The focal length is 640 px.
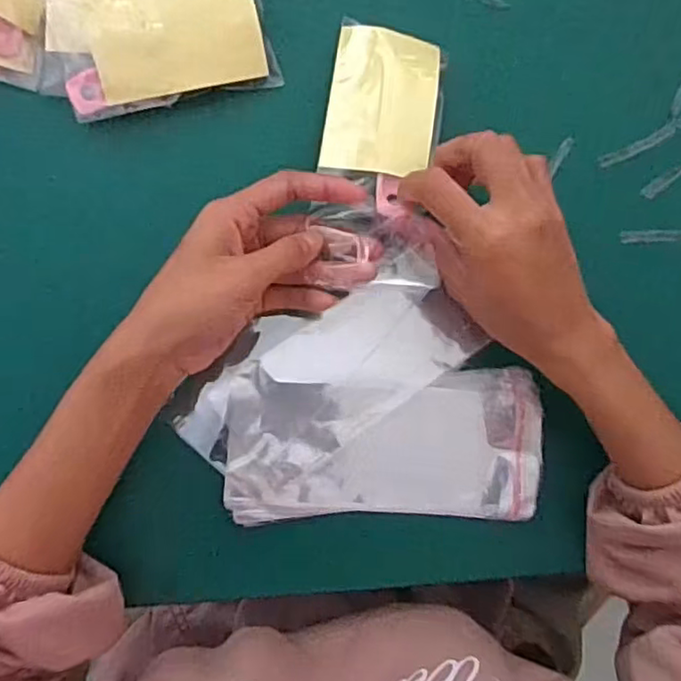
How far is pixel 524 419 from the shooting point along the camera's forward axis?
384 millimetres

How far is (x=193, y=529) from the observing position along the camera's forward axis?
360 millimetres

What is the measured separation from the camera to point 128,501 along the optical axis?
0.351 metres

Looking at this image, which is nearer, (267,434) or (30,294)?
(267,434)

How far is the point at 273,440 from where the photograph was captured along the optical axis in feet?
1.226

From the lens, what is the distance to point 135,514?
0.353m

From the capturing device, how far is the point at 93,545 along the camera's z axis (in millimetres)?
346

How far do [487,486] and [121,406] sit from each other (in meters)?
0.214

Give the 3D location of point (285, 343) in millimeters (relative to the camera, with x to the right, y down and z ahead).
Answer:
(-33, 2, 380)

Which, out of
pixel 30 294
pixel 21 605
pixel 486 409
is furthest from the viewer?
pixel 30 294

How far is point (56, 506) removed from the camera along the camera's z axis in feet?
1.031

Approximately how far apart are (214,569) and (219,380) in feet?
0.353

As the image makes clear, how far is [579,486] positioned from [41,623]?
0.301 m

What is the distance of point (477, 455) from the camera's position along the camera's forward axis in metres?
0.385

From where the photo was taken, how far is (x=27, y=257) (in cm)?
41.7

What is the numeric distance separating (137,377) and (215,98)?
0.175 meters

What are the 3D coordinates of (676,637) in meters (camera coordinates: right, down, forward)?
(0.181, 0.161, 0.346)

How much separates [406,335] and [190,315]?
5.56 inches

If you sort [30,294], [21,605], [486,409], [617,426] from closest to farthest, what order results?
[21,605], [617,426], [486,409], [30,294]

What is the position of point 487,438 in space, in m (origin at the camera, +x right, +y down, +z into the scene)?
(0.088, 0.059, 0.385)

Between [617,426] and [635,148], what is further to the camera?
[635,148]

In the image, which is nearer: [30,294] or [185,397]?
[185,397]

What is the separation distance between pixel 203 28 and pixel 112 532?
11.11 inches
